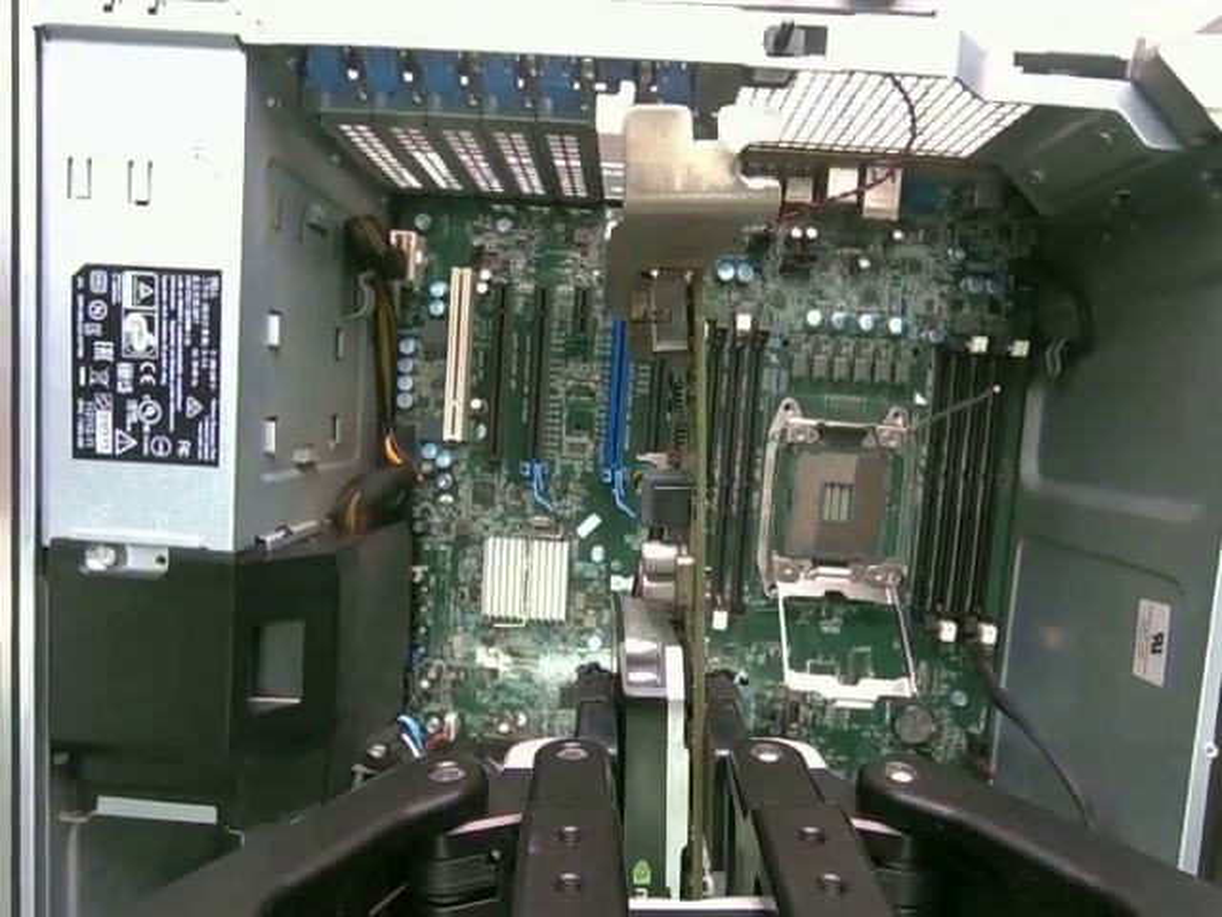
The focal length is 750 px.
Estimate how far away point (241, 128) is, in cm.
24.2
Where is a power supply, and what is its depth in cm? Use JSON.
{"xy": [163, 346], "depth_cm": 24.7}
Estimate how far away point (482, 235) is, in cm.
38.5
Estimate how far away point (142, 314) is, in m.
0.25
